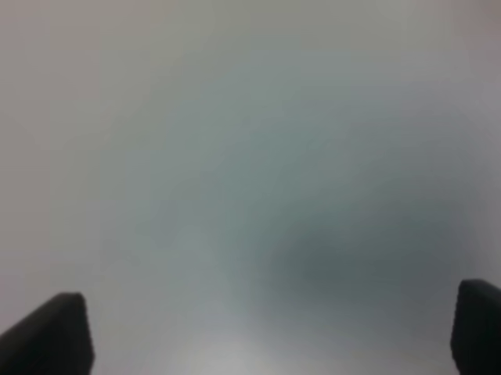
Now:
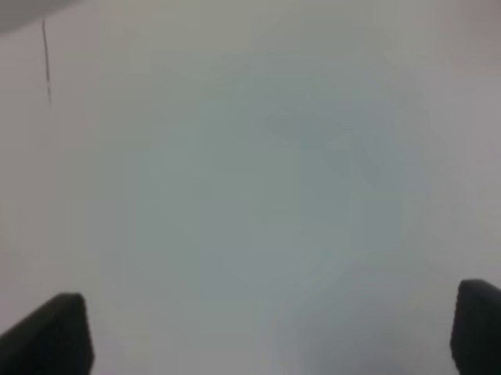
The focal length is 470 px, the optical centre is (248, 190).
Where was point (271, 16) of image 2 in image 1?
out of view
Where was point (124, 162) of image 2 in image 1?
[45, 115]
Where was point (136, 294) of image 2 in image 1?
[90, 288]
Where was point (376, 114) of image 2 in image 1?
[359, 51]
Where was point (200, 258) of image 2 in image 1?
[161, 242]
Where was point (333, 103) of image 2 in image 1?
[306, 34]
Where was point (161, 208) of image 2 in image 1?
[104, 179]
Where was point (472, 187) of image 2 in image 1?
[466, 152]
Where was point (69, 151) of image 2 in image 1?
out of view
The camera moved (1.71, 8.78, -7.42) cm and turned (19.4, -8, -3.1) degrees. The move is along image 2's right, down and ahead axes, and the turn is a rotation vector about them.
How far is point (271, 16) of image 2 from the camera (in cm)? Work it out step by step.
In image 1: out of view, so can't triangulate
Depth by eye ≈ 49.9 cm
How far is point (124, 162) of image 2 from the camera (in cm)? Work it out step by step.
In image 1: (45, 115)
Lens distortion: small
Corrected for the turn = (45, 115) rotated by (-19.4, 8, 3.1) degrees = (119, 267)
Parallax in y = 267 - 162 = 105 px
Pixels from centre = 267 - 190 = 77 px
Depth = (focal length · move down - pixels from centre · move ahead) / parallax = (470 · 8.78 - 77 · (-7.42)) / 105 = (4126.6 - (-571.34)) / 105 = 4697.94 / 105 = 44.7 cm
